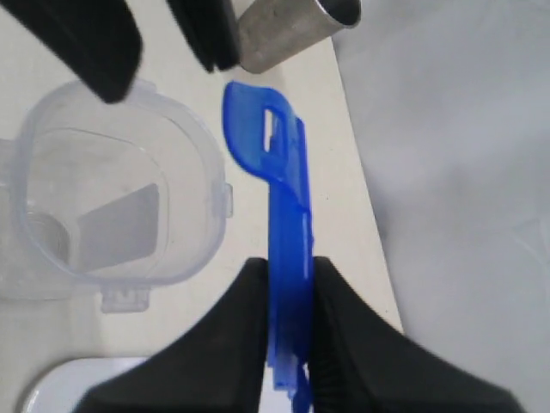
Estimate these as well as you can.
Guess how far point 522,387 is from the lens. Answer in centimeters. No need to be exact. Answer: 47 cm
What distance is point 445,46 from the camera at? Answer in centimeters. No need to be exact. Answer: 51 cm
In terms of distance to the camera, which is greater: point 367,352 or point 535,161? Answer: point 535,161
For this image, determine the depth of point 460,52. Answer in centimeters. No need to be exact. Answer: 50 cm
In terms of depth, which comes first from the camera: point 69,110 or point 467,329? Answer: point 69,110
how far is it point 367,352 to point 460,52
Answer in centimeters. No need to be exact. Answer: 51 cm
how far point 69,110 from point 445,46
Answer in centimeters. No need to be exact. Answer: 47 cm
